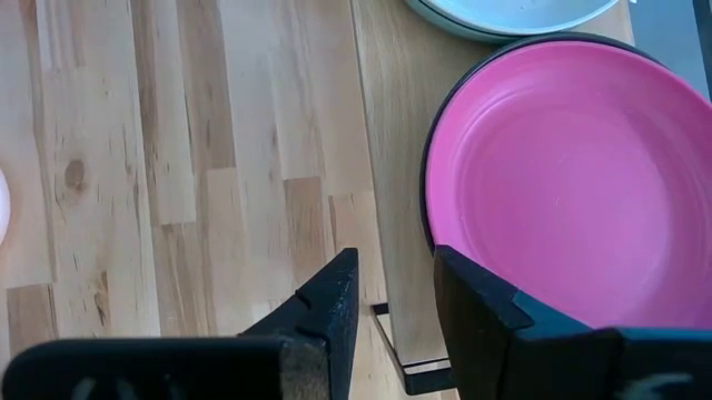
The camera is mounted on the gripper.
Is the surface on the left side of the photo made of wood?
Yes, it looks like wood, with visible grain and knots.
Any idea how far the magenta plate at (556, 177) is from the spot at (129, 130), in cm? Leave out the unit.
38.3
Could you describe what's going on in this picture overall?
A dark gripper reaches in from the bottom of the view, above a light wooden surface made of joined strips. On the right, a bright pink dish sits on top of a darker one, on a wooden board or shelf with a black metal piece at its corner. Part of a pale blue dish shows at the top, and a sliver of something white peeks in at the left edge.
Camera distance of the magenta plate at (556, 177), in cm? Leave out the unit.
22.5
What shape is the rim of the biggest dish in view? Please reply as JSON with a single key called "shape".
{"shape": "round"}
